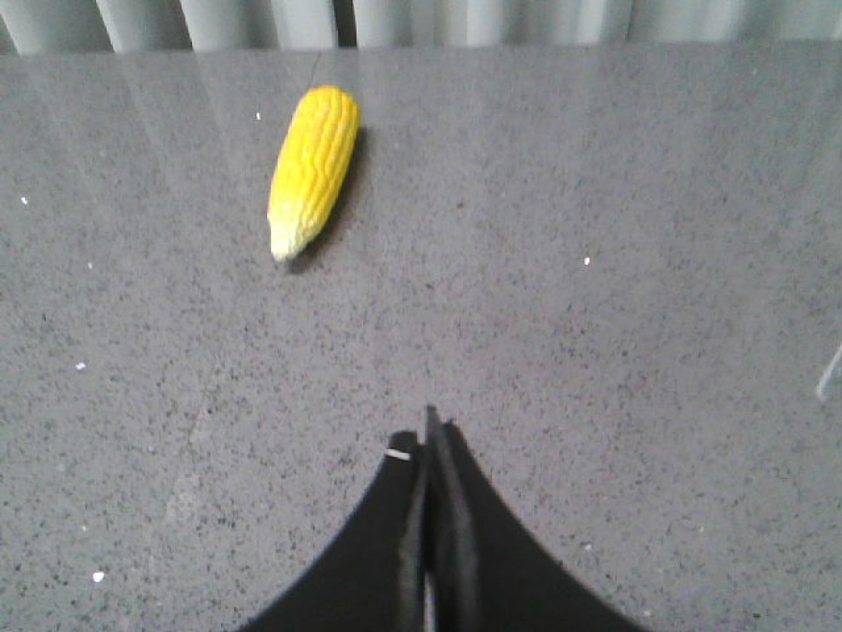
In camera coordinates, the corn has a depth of 45.3 centimeters.
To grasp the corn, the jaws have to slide left.
